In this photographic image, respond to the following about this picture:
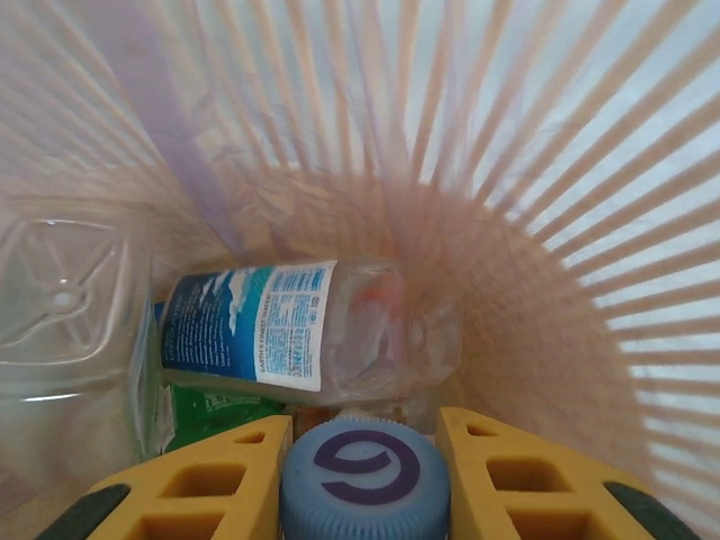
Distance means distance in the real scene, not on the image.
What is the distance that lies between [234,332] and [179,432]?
83 millimetres

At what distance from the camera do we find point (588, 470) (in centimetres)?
6.5

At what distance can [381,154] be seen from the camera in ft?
0.314

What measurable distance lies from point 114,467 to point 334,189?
12.3 centimetres

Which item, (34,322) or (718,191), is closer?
(718,191)

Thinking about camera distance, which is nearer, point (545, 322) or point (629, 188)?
point (629, 188)

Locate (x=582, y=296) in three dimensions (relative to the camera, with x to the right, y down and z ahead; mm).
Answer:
(54, 6, 105)

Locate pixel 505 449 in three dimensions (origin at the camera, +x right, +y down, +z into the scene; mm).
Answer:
(25, 30, 73)

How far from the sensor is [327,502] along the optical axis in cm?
6.9

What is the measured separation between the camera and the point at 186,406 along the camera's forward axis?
0.677 ft

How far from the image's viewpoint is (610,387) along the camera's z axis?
0.106m

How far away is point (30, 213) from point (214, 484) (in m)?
0.093

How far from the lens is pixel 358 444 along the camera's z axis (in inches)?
3.17

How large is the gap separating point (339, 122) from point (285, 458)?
2.49 inches

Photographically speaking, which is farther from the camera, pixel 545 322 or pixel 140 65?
pixel 545 322

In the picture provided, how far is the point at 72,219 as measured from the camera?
12.2 cm

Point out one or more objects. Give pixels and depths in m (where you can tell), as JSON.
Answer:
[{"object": "clear blue-labelled bottle", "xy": [304, 326]}, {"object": "blue cap", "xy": [363, 479], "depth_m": 0.073}]

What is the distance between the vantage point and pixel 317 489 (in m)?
0.072
